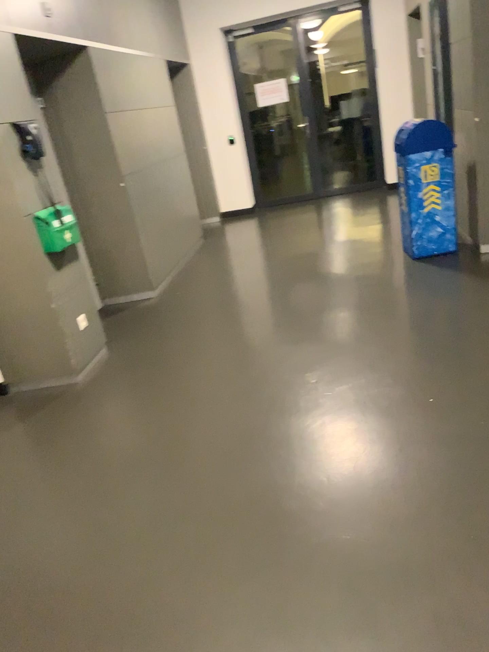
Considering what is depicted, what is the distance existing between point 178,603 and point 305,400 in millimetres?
1248

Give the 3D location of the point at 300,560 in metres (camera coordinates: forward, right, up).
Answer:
(1.80, 0.19, -0.80)

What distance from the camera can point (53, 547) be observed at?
6.91 feet

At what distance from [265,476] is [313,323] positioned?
1.57m

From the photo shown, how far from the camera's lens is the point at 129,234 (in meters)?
4.76

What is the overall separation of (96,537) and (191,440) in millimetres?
650

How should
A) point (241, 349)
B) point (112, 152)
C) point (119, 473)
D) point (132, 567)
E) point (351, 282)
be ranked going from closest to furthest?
point (132, 567), point (119, 473), point (241, 349), point (351, 282), point (112, 152)

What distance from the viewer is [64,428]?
300cm

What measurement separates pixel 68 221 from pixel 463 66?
2911 mm

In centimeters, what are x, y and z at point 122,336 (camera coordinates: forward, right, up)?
(419, -93, -13)

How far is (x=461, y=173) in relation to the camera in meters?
4.12

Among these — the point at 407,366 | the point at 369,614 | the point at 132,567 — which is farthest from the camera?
the point at 407,366

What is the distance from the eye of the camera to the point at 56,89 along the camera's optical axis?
4.26 m

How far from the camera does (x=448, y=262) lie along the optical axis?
4.28 metres

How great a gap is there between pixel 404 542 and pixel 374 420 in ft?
2.44

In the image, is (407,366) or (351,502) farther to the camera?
(407,366)

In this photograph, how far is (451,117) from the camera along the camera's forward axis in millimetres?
4148

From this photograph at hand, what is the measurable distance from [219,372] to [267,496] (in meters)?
1.20

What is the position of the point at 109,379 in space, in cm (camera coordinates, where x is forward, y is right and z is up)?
(348, -86, -39)

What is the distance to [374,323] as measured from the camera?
11.3ft

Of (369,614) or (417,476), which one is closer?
(369,614)

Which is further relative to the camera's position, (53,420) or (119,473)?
(53,420)

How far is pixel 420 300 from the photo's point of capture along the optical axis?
3.65 meters
